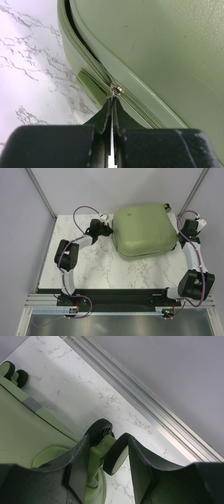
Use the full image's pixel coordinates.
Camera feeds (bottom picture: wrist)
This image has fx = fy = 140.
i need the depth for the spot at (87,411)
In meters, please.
About 0.357 m from the camera.
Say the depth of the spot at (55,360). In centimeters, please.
I'd say 38.8 cm.
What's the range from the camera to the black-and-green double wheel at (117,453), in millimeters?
143 mm.
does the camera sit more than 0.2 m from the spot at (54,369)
Yes.
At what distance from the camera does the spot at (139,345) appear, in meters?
Roughly 0.269 m.
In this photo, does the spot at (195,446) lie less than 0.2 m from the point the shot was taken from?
No.
